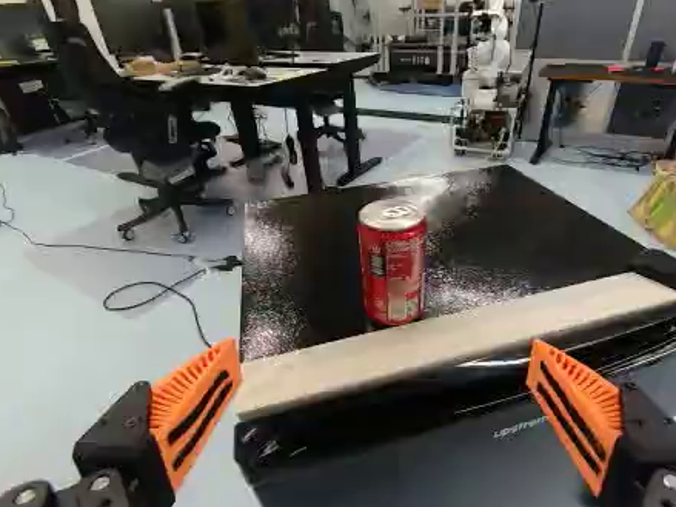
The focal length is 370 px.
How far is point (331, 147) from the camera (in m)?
3.373
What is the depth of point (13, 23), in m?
3.140
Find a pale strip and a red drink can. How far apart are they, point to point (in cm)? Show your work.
Pale strip: at (468, 342), depth ≈ 32.2 cm
Red drink can: at (393, 262), depth ≈ 30.0 cm
Difference across the image ≈ 9.6 cm
Depth difference = 32.2 - 30.0 = 2.2 cm
Distance = √(difference across the image² + depth difference²) = √(9.6² + 2.2²) = 9.8 cm
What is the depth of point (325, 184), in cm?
266.3
